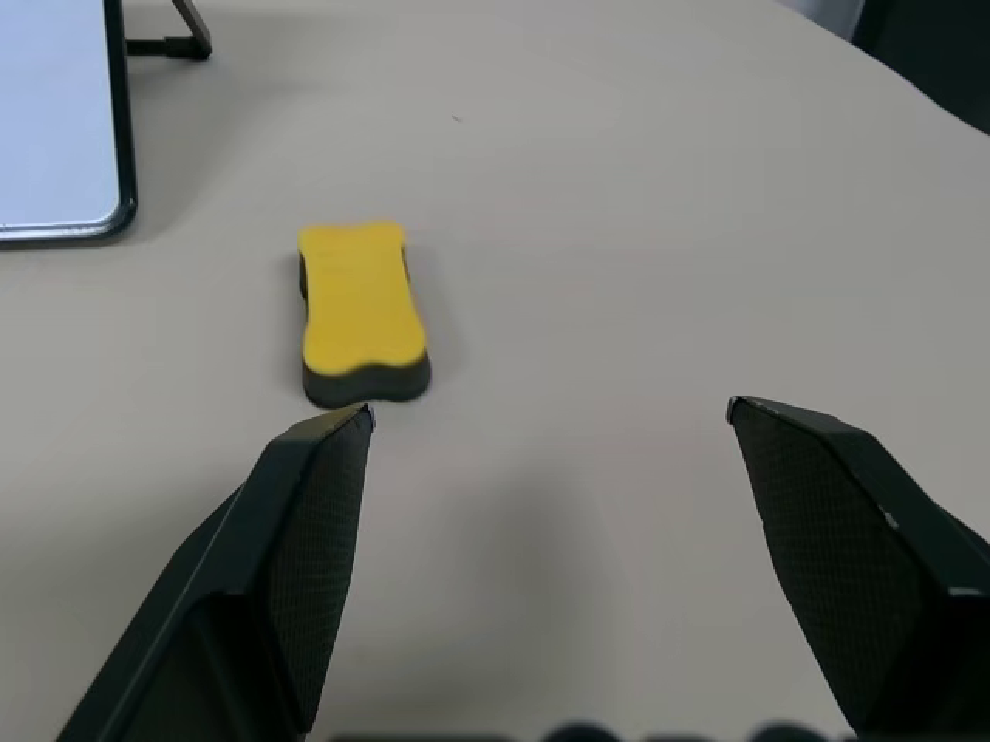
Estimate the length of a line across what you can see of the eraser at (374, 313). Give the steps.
Physical span ≈ 3.2 cm
Opposite edges: (307, 318), (418, 311)
Span in the image = sqrt((418 - 307)^2 + (318 - 311)^2) = 111 px
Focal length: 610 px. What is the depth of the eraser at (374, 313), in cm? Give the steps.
Depth = focal length * physical span / span in the image = 610 * 3.2 / 111 = 17.6 cm
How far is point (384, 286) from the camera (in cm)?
18.7
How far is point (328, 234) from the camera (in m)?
0.198
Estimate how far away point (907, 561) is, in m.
0.061
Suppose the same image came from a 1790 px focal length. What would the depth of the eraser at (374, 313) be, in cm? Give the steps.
Depth = focal length * physical span / span in the image = 1790 * 3.2 / 111 = 51.6 cm
